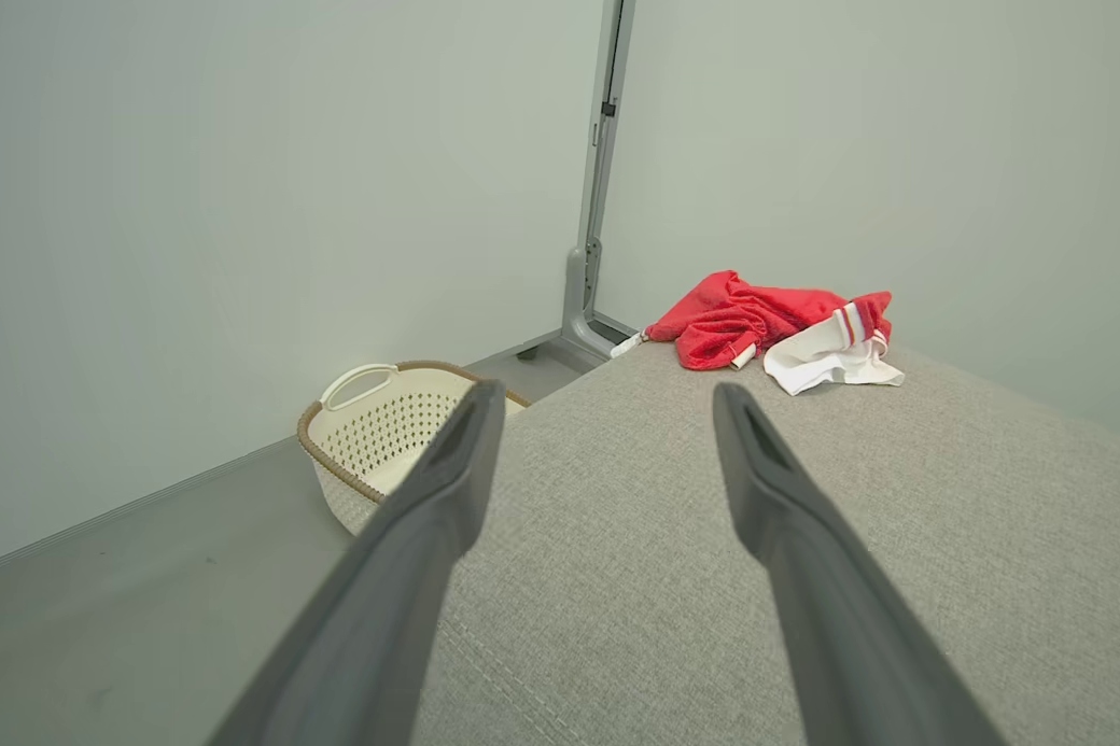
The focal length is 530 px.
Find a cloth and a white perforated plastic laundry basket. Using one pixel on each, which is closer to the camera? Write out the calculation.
Cloth: pixel (733, 315), depth: about 44.9 cm
White perforated plastic laundry basket: pixel (364, 434), depth: about 74.1 cm
Compare the depths: 44.9 < 74.1
Answer: cloth
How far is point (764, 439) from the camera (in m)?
0.089
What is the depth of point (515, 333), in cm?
95.5
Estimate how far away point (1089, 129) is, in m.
0.588
